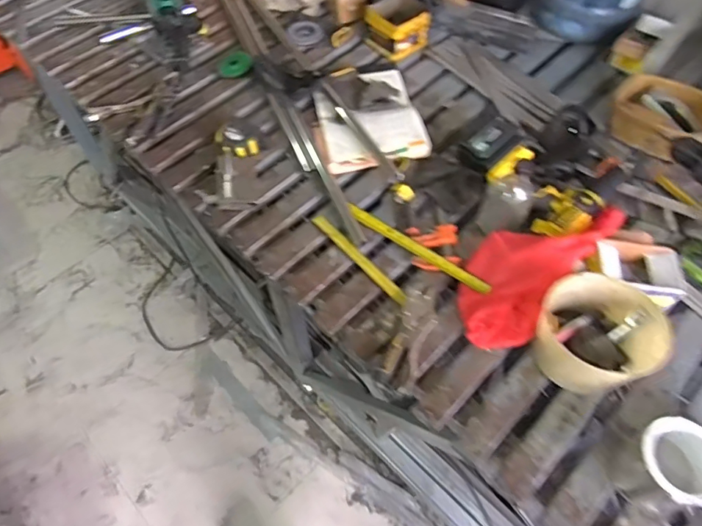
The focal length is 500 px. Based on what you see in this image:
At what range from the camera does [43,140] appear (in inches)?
87.51

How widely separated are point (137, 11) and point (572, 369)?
1379 millimetres

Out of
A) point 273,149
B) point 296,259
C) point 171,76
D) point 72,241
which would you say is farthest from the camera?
point 72,241

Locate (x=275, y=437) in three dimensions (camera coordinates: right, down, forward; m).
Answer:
(-0.239, 0.549, 1.576)

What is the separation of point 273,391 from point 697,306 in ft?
4.013

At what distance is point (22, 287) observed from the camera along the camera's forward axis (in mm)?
1855

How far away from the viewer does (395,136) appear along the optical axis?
1076mm

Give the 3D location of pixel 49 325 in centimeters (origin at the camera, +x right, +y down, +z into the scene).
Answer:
(-107.9, 22.3, 177.5)

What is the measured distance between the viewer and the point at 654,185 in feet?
3.255

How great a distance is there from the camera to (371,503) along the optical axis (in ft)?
4.820

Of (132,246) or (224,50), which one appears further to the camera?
(132,246)

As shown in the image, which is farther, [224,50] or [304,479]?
[304,479]

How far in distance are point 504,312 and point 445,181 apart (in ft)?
0.990

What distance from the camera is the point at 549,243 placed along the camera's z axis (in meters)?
0.850

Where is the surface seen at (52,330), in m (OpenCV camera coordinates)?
(-1.062, 0.240, 1.764)

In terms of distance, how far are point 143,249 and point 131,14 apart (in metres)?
0.890

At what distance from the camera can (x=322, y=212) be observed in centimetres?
97.2

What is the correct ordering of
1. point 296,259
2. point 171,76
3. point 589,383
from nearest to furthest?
point 589,383
point 296,259
point 171,76

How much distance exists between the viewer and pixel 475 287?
2.812 feet

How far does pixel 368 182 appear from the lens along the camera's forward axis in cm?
102.7

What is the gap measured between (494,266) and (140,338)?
1350 millimetres

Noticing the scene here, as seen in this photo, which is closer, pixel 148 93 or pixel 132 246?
pixel 148 93

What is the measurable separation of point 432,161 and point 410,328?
0.387 metres
